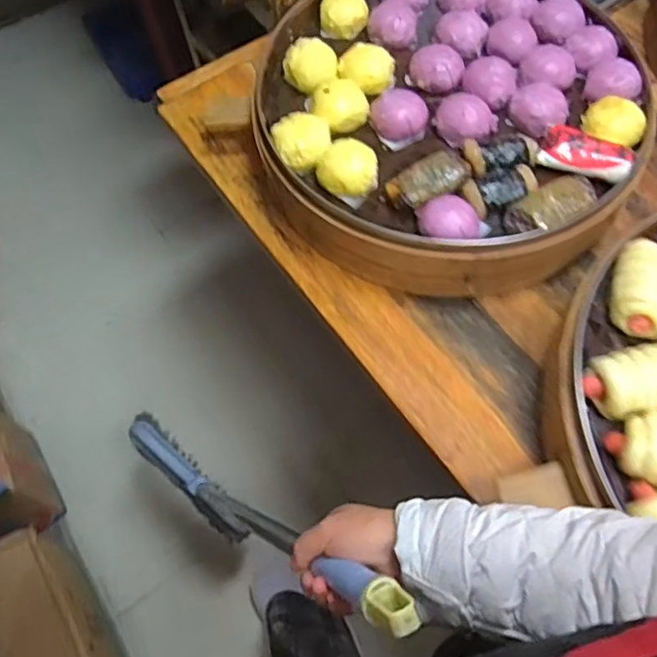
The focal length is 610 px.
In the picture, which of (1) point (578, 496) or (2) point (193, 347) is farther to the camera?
(2) point (193, 347)

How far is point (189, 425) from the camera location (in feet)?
5.654

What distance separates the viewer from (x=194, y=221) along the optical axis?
6.666 feet

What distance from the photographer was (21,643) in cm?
113.6

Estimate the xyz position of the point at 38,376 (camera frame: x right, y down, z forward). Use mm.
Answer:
(-807, 127, 1799)

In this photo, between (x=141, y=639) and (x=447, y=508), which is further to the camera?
(x=141, y=639)

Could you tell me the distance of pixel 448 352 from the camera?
71.1 centimetres

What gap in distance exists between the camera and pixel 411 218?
700 mm

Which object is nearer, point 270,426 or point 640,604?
point 640,604

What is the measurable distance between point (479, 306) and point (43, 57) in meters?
2.041

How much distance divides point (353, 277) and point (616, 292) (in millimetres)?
298

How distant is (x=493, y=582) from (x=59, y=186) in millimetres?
2026

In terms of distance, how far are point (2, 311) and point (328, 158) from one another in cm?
148.1

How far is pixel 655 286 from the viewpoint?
1.983 ft

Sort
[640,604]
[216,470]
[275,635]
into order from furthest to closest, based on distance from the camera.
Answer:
1. [216,470]
2. [275,635]
3. [640,604]

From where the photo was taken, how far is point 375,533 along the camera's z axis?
46.8cm

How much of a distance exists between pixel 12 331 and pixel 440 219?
5.112 ft

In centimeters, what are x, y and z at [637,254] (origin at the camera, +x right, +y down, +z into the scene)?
(33.1, -7.9, 63.3)

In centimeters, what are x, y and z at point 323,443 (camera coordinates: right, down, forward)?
(-1.1, 30.0, 167.0)

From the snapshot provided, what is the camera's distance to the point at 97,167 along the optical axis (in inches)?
82.89

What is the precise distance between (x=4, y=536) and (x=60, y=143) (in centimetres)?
137.9

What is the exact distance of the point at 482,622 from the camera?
1.366 ft

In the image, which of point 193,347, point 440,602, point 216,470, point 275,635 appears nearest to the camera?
point 440,602
